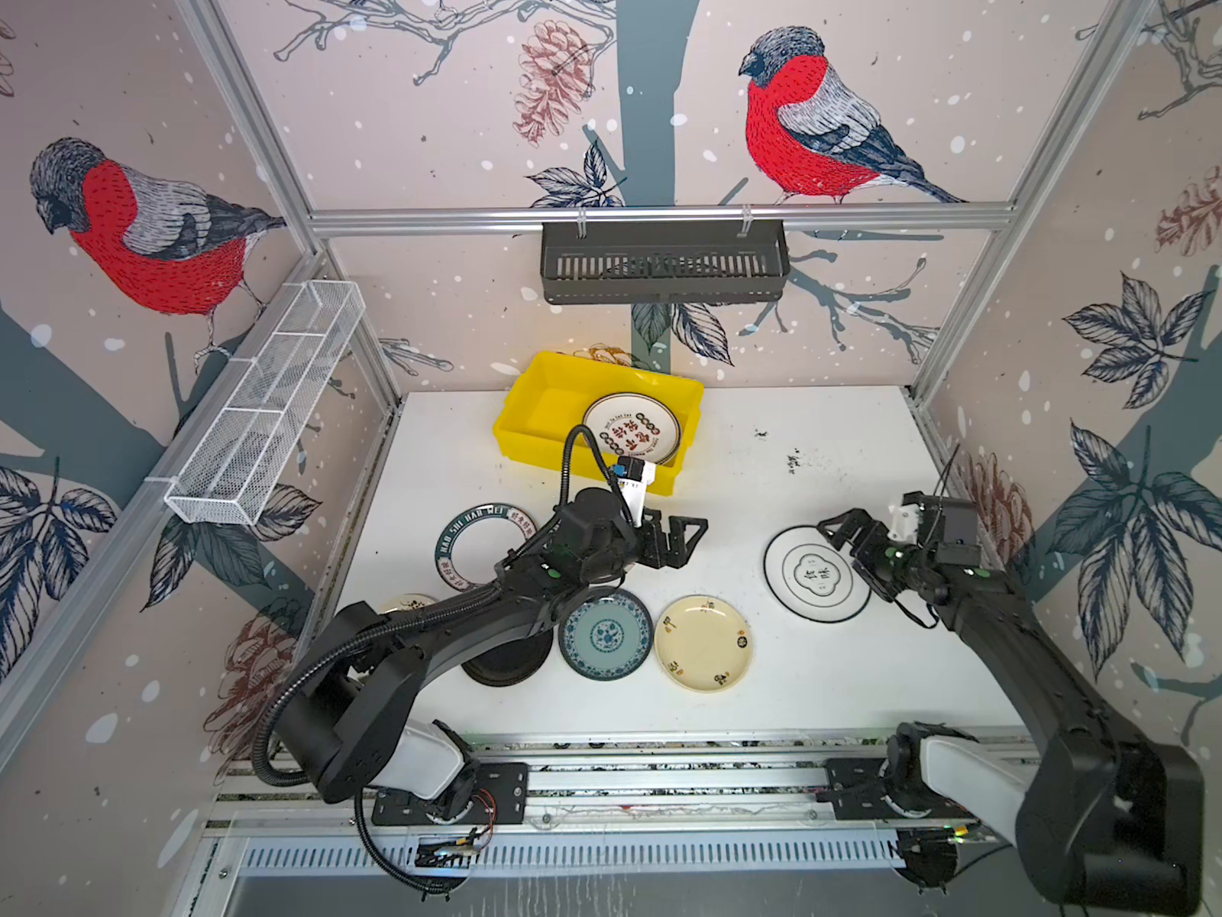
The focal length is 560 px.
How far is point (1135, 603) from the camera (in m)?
0.737
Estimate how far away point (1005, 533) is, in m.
1.011
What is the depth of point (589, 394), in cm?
122.4
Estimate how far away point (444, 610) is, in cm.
51.8
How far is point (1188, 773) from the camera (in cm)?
39.9
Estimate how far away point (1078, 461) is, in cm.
82.7
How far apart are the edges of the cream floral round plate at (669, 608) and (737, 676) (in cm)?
14.3
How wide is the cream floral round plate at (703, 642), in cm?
15.8
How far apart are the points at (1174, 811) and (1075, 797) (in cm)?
6.8
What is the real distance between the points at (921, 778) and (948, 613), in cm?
20.5
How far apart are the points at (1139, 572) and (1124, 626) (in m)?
0.086
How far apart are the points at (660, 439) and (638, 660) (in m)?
0.450
